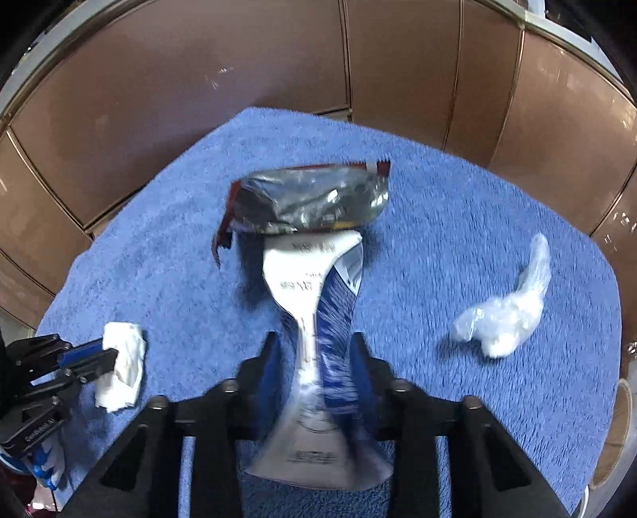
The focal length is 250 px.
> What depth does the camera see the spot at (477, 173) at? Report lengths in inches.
7
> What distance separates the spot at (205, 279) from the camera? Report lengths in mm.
164
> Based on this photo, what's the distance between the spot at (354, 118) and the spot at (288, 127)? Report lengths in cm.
21
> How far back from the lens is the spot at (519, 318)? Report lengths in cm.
10
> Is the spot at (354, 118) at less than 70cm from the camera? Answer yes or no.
yes
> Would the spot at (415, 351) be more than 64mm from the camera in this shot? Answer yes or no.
yes
